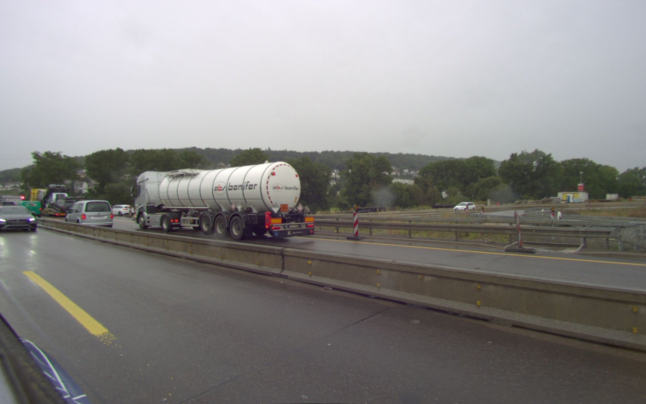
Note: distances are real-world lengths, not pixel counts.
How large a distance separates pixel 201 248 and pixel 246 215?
5676 mm

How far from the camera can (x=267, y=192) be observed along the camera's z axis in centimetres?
1338

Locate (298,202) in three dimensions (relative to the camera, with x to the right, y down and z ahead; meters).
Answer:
(-0.81, 0.06, 13.74)

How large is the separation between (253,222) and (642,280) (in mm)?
11454

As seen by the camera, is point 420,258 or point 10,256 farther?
point 10,256

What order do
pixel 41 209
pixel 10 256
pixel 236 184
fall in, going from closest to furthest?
pixel 10 256 → pixel 236 184 → pixel 41 209

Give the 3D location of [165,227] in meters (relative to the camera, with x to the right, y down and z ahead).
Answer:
(-8.77, 1.48, 19.34)

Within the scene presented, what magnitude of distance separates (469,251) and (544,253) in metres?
2.13

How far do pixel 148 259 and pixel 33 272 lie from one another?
3.27m

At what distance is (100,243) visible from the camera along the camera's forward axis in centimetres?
1384

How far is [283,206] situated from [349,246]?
3.13m

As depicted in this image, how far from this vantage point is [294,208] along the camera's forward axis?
13.1 metres

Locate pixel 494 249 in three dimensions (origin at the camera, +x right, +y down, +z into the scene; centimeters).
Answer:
(580, 157, 1103)

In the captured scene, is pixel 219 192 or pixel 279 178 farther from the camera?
pixel 219 192

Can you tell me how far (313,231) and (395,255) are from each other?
15.0ft

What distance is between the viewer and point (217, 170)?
17.1 meters

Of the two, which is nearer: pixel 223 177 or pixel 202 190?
pixel 223 177

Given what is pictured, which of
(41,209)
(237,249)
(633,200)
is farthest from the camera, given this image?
(633,200)

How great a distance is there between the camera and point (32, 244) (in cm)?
1364

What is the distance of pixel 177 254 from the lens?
378 inches

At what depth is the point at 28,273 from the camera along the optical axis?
7478mm

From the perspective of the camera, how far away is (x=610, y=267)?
294 inches

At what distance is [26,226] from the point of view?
2072 centimetres
